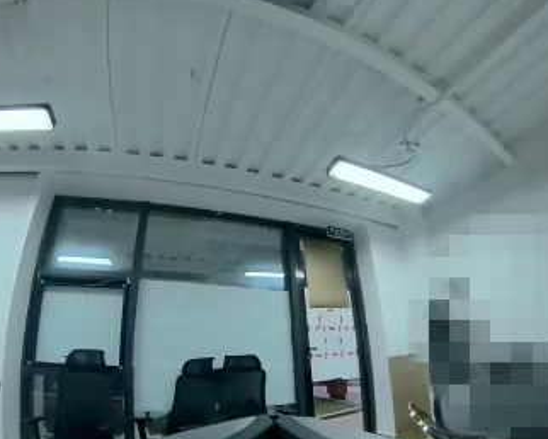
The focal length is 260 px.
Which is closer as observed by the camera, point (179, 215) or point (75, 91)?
point (75, 91)

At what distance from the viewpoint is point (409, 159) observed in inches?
94.82

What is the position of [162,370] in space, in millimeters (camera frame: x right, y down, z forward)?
(-974, 1245, 1825)

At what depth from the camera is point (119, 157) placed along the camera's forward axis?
229.1cm

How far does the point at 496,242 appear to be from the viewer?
2.287 m

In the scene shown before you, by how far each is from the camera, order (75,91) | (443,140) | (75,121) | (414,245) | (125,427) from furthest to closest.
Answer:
1. (414,245)
2. (443,140)
3. (75,121)
4. (75,91)
5. (125,427)

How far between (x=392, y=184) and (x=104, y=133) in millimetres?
2558

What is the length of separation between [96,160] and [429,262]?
384.3 centimetres

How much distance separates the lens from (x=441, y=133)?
2226mm

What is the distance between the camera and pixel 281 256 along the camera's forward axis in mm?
2891

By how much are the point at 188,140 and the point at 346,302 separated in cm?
241.6

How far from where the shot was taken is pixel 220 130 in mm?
2246

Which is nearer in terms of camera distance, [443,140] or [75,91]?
[75,91]

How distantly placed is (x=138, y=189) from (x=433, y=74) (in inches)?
106.94

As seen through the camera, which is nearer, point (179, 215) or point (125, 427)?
point (125, 427)

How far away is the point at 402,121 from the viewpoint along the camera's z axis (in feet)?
7.159

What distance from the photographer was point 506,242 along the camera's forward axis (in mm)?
2180

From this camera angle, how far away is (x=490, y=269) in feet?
7.369

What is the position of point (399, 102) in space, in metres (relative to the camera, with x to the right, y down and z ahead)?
(1.007, -0.998, 2.020)

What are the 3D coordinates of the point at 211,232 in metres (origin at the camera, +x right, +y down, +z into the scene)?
(-0.660, 0.122, 2.713)

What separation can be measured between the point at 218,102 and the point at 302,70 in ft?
2.193

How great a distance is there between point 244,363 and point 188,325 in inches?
25.02

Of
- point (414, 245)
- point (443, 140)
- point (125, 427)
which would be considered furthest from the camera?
point (414, 245)
